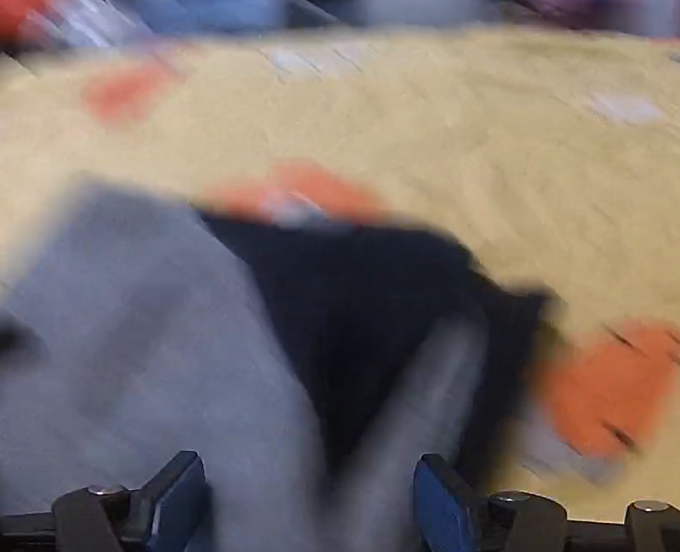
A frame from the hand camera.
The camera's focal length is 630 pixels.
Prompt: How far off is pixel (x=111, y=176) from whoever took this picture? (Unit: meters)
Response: 0.429 m

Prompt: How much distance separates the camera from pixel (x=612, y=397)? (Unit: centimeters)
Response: 21.1 cm

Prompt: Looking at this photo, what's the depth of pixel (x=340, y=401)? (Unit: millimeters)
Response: 179 mm

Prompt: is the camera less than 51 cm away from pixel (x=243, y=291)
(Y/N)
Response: Y

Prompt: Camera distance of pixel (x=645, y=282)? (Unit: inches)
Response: 10.4 in

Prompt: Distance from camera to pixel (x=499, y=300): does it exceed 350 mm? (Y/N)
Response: N

